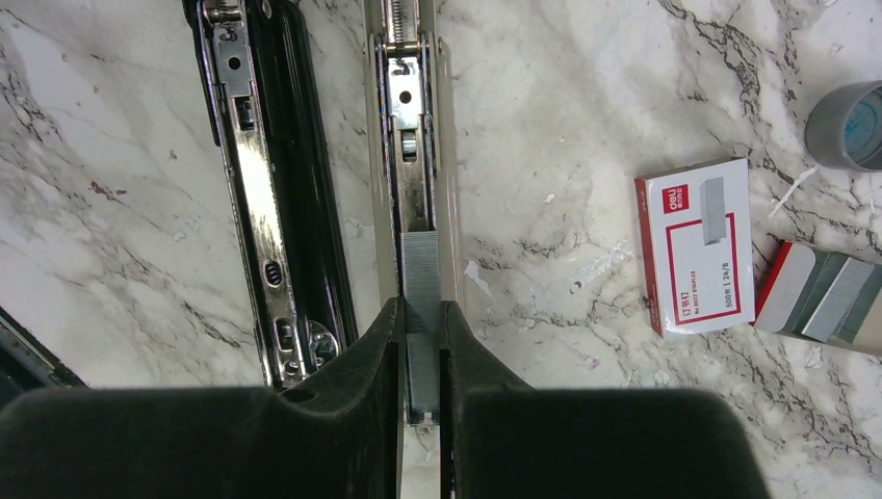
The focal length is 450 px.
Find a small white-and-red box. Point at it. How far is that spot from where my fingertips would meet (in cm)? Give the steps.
Where the fingertips would meet: at (427, 309), depth ~ 14.9 cm
Small white-and-red box: at (693, 198), depth ~ 17.3 cm
Ahead = object depth - fingertip depth = 17.3 - 14.9 = 2.4 cm
Right of the fingertips ~ 10.1 cm
Down from the fingertips ~ -4.0 cm
Total distance = sqrt(ahead**2 + right**2 + down**2) = sqrt(2.4**2 + 10.1**2 + (-4.0)**2) = 11.1 cm
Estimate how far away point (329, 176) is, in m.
0.179
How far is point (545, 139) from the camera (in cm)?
17.7
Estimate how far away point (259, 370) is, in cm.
20.5
